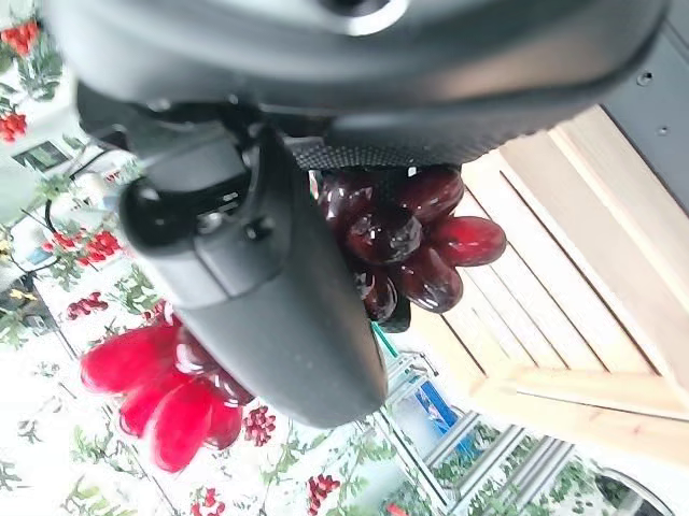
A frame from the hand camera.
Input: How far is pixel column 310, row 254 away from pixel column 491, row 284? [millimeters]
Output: 535 mm
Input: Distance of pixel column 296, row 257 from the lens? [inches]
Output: 2.5 in
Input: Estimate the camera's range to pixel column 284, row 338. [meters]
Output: 0.068 m
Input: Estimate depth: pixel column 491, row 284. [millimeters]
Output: 538 mm
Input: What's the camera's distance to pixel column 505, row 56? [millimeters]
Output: 44 mm
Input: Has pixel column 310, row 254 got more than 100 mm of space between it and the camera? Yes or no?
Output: No
